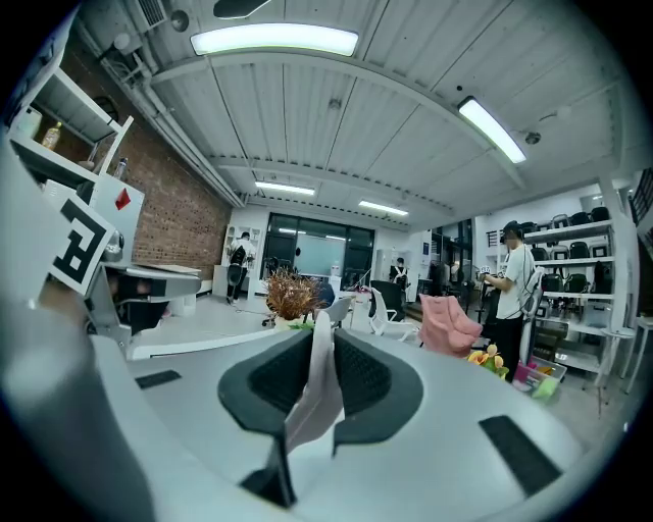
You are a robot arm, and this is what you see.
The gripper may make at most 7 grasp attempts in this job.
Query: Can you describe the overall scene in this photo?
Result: This is a wide fisheye view of a bright indoor workspace with a ribbed ceiling, long ceiling lights and a brick wall on one side. Shelves and various pieces of furniture are spread around the room, and a few people are standing in it. A dark gripper with two fingers is in the foreground.
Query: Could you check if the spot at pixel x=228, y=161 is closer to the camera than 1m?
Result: No
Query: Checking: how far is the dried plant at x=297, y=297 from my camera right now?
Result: About 0.51m from the camera.
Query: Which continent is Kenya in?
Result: Africa
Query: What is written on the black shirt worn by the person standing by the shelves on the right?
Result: That person's shirt is white, not black.
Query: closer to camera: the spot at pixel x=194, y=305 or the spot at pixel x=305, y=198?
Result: The spot at pixel x=194, y=305 is in front.
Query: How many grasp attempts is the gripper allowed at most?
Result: 7 attempts
